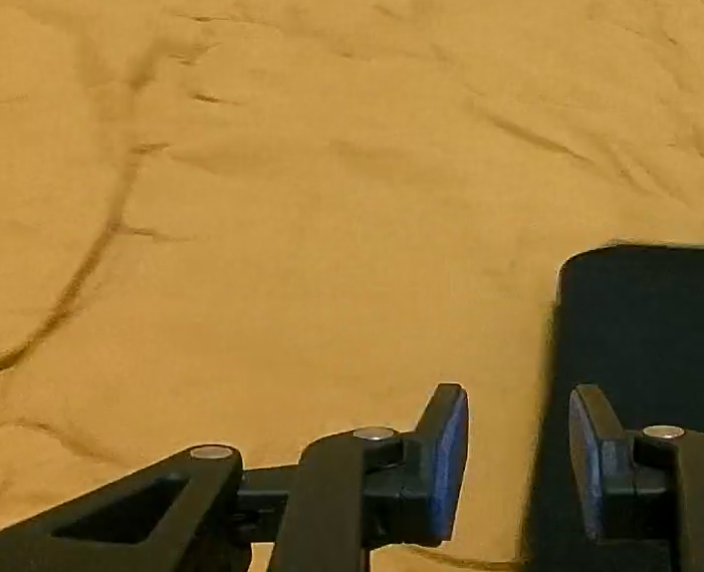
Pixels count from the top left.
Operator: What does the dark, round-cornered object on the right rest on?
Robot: The yellowish cloth
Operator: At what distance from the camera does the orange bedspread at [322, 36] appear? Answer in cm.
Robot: 51.6 cm.
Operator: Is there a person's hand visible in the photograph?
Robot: No
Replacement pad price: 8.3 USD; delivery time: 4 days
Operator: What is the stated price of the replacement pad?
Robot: The replacement pad is priced at 8.3 USD.
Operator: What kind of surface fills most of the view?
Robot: A creased, yellowish fabric
